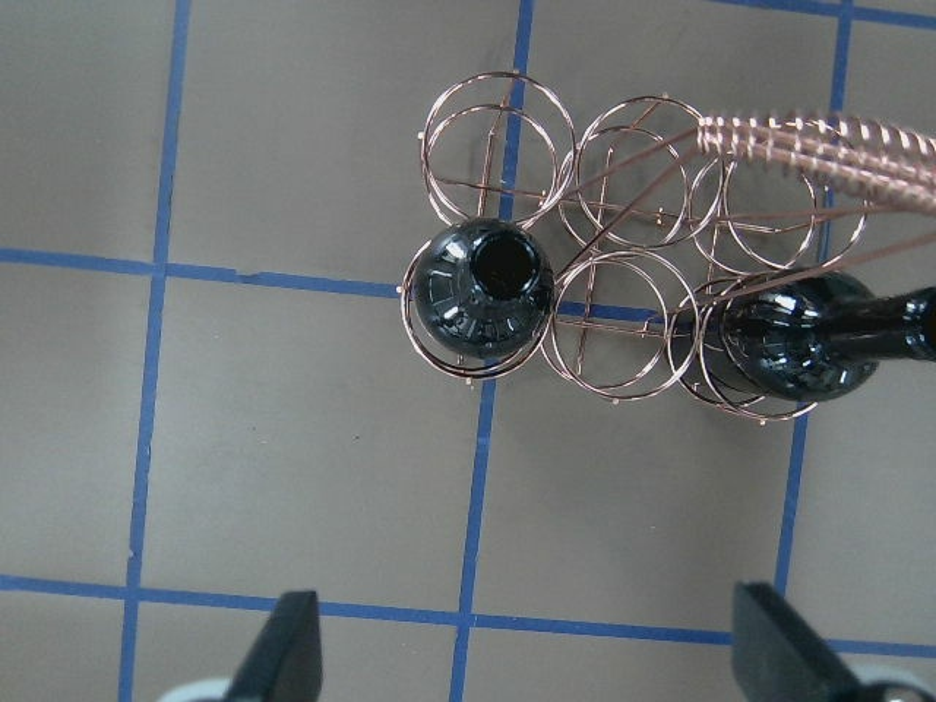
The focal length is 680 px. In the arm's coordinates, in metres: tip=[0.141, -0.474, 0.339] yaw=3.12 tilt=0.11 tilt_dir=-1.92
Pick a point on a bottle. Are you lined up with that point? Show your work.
Bottle: pixel (483, 277)
Going straight down, the gripper lands at: (473, 435)
Offset right in the image: about -0.004 m
Offset up in the image: about 0.087 m
Image right, in the arm's axes = (cos(yaw), sin(yaw)) = (cos(3.12), sin(3.12)) = (-1.000, 0.022)
Image up, in the arm's axes = (-sin(yaw), cos(yaw)) = (-0.022, -1.000)
Move = offset right * image right + offset up * image up = -0.004 * (-1.000, 0.022) + 0.087 * (-0.022, -1.000) = (0.002, -0.087) m
Goal = tip + move = (0.141, -0.474) + (0.002, -0.087) = (0.143, -0.561) m
Length of the move = sqrt(0.002^2 + (-0.087)^2) = 0.087 m
Lined up (within 0.02 m)? 0.087 >= 0.02, so no
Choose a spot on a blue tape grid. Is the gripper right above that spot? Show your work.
Blue tape grid: pixel (483, 620)
Going straight down, the gripper lands at: (473, 435)
Offset right in the image: about 0.006 m
Offset up in the image: about -0.139 m
Image right, in the arm's axes = (cos(yaw), sin(yaw)) = (cos(3.12), sin(3.12)) = (-1.000, 0.022)
Image up, in the arm's axes = (-sin(yaw), cos(yaw)) = (-0.022, -1.000)
Move = offset right * image right + offset up * image up = 0.006 * (-1.000, 0.022) + (-0.139) * (-0.022, -1.000) = (-0.003, 0.139) m
Goal = tip + move = (0.141, -0.474) + (-0.003, 0.139) = (0.138, -0.335) m
Length of the move = sqrt((-0.003)^2 + 0.139^2) = 0.139 m
Lined up (within 0.02 m)? 0.139 >= 0.02, so no
